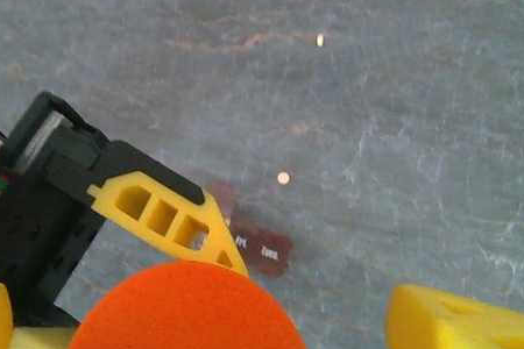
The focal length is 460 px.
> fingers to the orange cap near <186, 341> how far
10 millimetres
